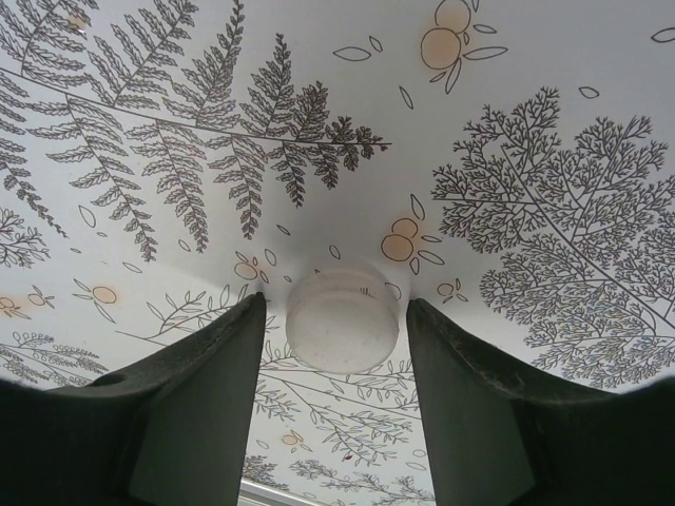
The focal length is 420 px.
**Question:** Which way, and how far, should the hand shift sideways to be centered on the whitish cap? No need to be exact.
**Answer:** Just about 3 mm to the right.

